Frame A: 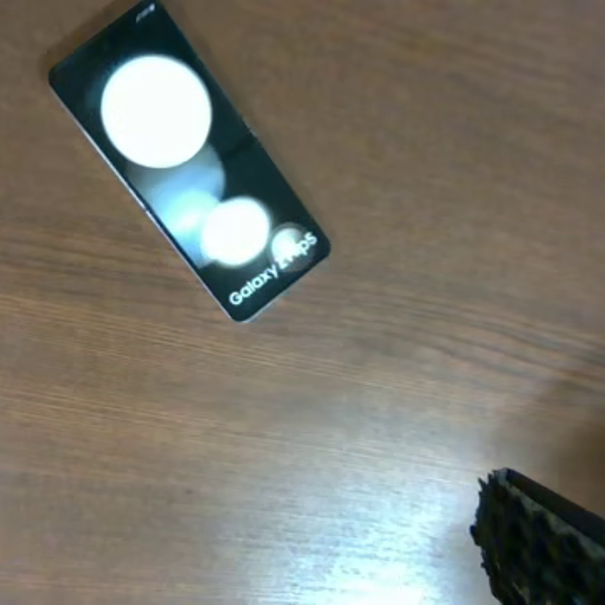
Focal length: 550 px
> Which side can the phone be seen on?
left
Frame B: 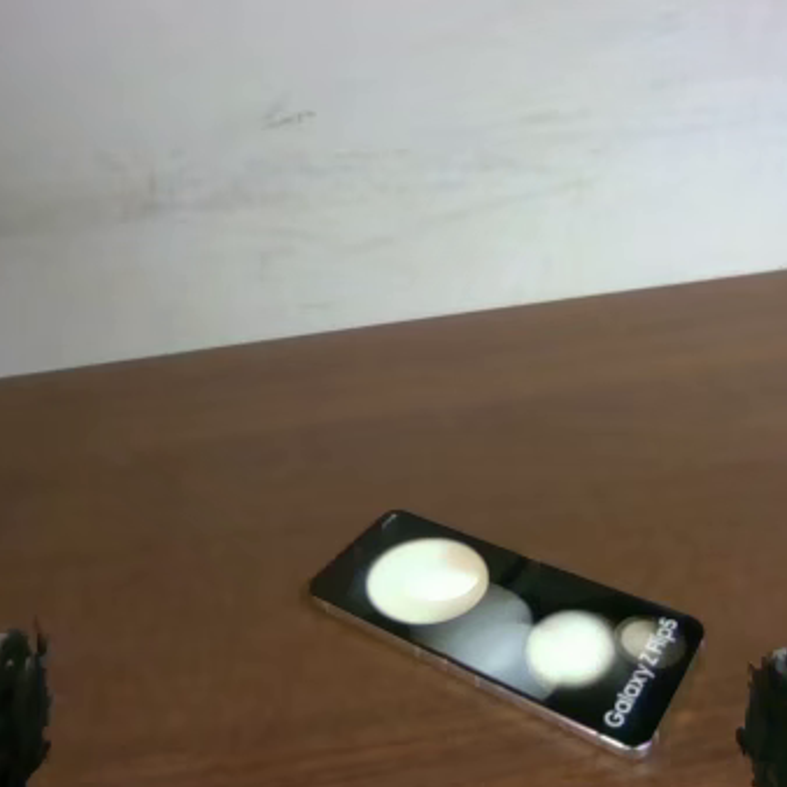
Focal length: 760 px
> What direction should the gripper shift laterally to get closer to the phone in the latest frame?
right
